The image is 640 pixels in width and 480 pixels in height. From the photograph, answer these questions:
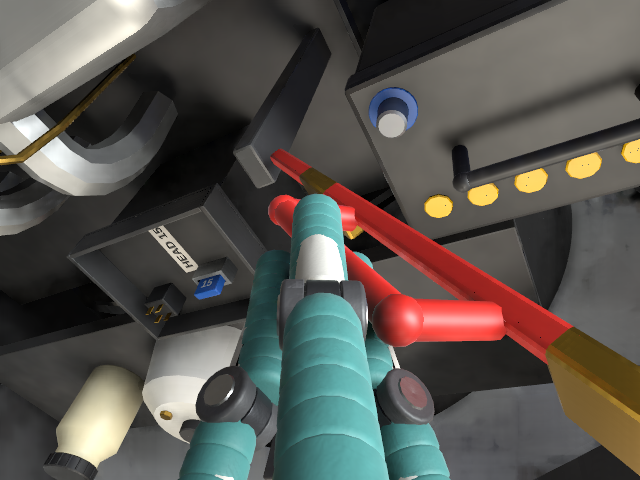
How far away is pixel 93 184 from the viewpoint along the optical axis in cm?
36.3

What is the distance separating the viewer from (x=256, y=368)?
102 mm

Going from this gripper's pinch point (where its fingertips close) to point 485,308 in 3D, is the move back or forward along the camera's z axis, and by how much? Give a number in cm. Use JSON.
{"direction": "back", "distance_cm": 2.1}

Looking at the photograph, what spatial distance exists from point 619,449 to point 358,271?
2.71 inches

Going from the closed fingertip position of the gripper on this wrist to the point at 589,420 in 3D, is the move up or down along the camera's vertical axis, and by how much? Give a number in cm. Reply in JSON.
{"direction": "down", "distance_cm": 3.2}

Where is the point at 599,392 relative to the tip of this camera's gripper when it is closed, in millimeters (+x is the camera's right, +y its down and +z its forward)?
(56, 21, -42)

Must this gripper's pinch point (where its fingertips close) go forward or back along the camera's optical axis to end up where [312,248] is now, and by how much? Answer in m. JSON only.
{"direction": "back", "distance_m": 0.028}

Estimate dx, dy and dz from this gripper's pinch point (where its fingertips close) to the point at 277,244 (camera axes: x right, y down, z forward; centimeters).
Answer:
(-4.4, -0.4, 35.1)

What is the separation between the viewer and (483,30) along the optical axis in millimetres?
239

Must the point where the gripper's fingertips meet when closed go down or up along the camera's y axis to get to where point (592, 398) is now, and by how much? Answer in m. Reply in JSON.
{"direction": "down", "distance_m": 0.023}

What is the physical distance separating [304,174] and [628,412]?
0.171m

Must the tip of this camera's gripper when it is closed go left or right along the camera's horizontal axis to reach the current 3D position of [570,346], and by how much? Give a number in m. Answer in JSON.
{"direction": "right", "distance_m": 0.055}

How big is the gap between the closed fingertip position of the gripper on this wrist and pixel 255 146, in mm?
160

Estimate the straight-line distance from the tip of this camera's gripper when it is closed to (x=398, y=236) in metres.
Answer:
0.038

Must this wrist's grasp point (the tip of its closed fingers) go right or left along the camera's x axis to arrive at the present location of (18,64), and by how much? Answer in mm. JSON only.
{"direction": "left", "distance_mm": 177}

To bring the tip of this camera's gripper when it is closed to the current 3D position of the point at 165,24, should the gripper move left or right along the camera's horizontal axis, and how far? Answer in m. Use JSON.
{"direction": "left", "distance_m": 0.086}

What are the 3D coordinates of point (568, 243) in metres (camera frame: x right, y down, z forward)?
(0.456, 0.006, 0.825)

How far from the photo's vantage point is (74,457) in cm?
59.7

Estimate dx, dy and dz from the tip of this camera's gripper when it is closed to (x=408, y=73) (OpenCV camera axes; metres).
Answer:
(0.052, -0.105, 0.128)

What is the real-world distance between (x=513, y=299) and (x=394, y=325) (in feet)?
0.119
